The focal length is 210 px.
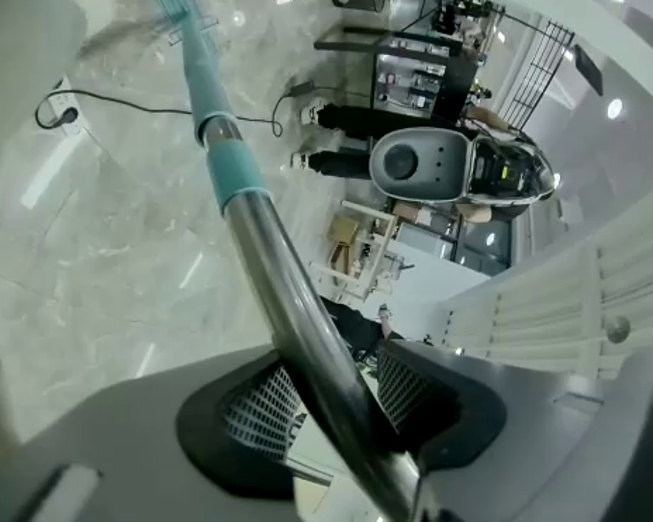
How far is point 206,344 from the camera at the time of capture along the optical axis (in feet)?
3.620

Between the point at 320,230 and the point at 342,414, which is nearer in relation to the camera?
the point at 342,414

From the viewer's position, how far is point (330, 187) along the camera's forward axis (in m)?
2.018

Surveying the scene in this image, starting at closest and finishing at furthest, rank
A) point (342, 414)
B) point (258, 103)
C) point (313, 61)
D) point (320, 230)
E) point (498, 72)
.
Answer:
point (342, 414)
point (258, 103)
point (313, 61)
point (320, 230)
point (498, 72)

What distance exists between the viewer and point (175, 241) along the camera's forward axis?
69.1cm

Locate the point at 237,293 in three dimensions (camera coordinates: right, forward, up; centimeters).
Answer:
(-53.6, 123.3, -19.9)

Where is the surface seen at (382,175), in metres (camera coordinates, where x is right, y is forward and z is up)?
(0.254, 0.901, 0.393)

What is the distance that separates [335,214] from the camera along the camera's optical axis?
8.446 ft

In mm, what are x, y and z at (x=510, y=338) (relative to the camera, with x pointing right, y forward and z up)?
(2541, 2324, -1150)

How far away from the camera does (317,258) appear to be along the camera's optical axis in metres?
2.585

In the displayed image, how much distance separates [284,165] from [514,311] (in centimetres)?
347.0

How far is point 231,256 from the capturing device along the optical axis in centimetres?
104.9

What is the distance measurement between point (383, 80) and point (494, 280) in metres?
3.454

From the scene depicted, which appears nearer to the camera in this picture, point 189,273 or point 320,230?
point 189,273

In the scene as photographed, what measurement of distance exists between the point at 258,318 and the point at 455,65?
2.037 m

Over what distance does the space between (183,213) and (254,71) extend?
61.8 centimetres

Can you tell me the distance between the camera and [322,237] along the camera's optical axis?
2455 millimetres

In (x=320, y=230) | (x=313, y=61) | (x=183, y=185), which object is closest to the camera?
(x=183, y=185)

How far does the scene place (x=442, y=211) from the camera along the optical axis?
599.7 centimetres

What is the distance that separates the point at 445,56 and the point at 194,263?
1.471 metres

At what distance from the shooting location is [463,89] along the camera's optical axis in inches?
28.05

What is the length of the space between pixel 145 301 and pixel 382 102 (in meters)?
1.628

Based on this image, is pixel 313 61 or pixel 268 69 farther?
pixel 313 61
